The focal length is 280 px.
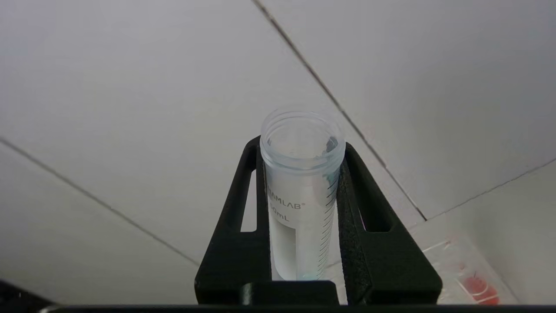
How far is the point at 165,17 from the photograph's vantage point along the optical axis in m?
0.324

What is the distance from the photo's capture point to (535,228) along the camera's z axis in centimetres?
38.9

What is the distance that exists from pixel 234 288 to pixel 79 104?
42.8 cm

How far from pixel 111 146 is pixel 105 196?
0.364 ft

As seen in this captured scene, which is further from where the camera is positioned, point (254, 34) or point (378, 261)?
point (254, 34)

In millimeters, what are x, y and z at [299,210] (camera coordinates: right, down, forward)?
(10, 23, 117)

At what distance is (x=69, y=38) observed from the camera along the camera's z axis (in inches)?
13.34

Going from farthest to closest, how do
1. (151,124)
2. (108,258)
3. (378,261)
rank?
(108,258)
(151,124)
(378,261)

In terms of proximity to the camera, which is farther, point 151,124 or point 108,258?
point 108,258

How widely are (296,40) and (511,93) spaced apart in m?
0.295

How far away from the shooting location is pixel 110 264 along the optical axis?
591 mm

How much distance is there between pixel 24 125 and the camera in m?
0.407

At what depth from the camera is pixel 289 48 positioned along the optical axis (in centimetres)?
33.9

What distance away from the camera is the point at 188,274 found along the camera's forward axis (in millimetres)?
606

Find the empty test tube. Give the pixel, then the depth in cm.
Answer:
(301, 191), 11.0 cm

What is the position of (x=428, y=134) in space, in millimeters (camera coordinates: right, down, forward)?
(221, -29, 400)

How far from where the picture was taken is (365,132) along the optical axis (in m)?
0.398

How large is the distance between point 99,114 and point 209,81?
170 mm
